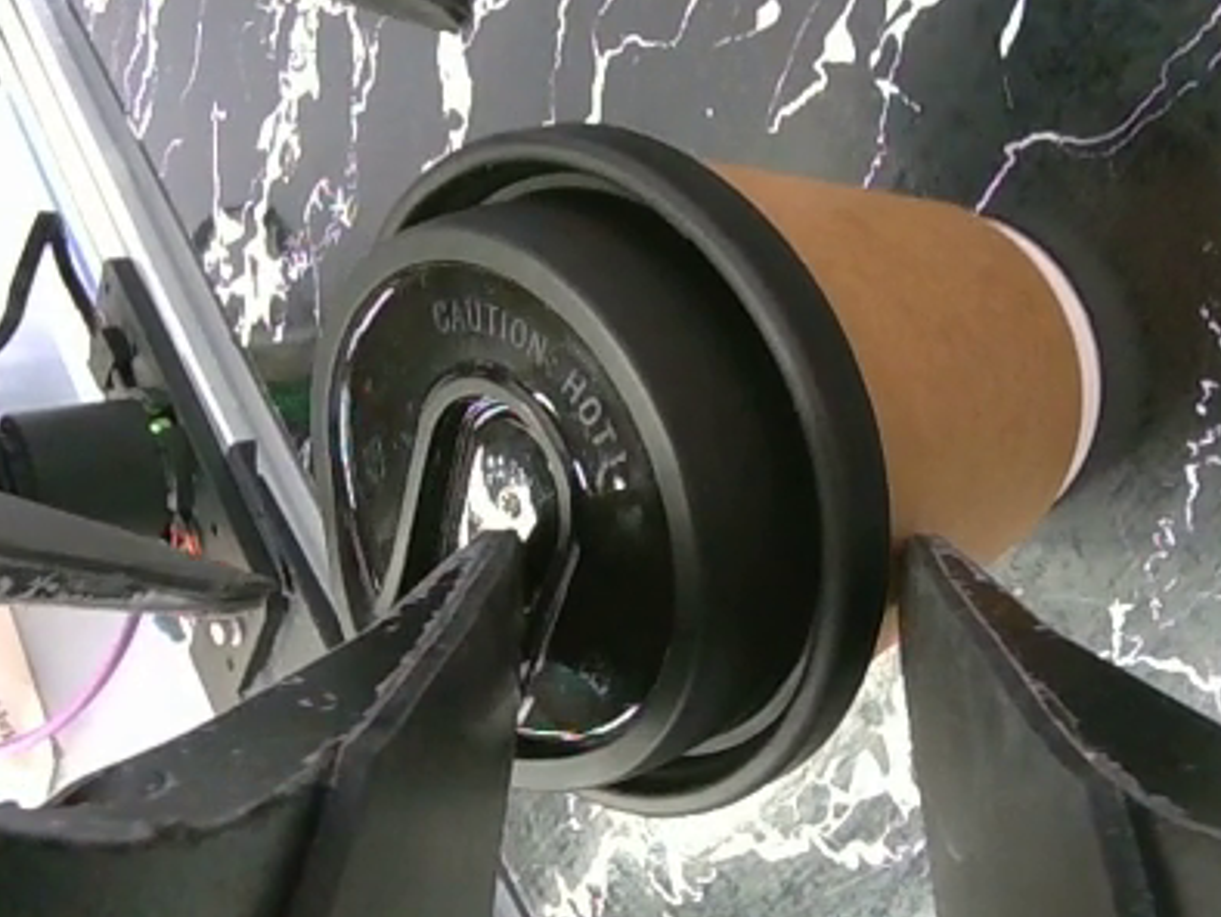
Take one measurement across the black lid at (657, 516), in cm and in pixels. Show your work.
Physical size ≈ 7.8 cm
Edges: (385, 234), (845, 711)
Size in the image = √((845 − 385)² + (711 − 234)²) = 663 px
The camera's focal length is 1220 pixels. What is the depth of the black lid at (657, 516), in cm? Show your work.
Distance from the camera = focal length × physical size / size in the image = 1220 × 7.8 / 663 = 14.4 cm
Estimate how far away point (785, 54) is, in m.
0.249
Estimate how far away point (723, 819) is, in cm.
29.6
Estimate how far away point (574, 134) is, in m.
0.143
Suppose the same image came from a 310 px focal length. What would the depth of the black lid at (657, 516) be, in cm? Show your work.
Distance from the camera = focal length × physical size / size in the image = 310 × 7.8 / 663 = 3.6 cm
